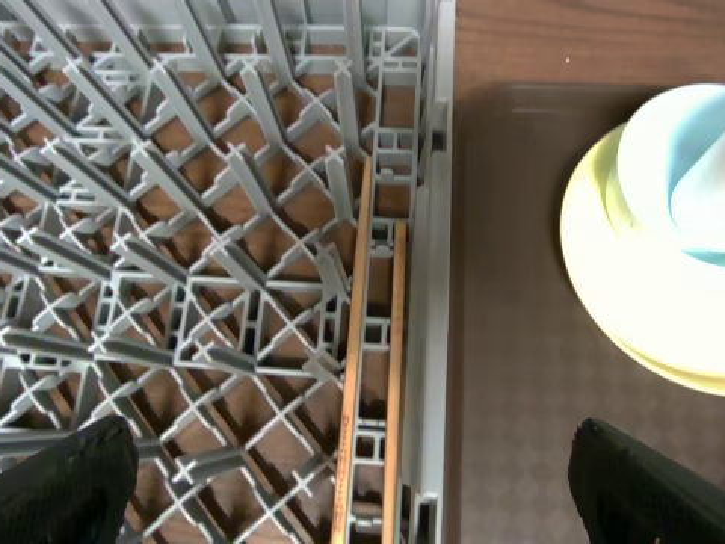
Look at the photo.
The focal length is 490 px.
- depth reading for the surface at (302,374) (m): 0.301
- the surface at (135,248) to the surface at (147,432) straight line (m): 0.123
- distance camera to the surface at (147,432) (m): 0.301
